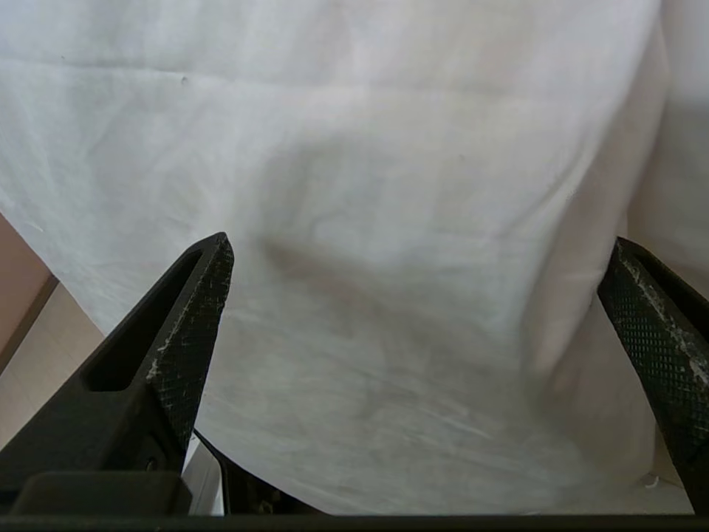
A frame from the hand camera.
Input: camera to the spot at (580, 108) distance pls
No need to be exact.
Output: ~4 in
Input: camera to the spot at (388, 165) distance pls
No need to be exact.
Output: ~4 in
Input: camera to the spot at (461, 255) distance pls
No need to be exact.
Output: ~4 in
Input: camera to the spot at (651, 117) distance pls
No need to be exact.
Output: ~4 in
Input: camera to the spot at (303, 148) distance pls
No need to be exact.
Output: ~5 in
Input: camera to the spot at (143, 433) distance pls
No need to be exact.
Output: ~3 in
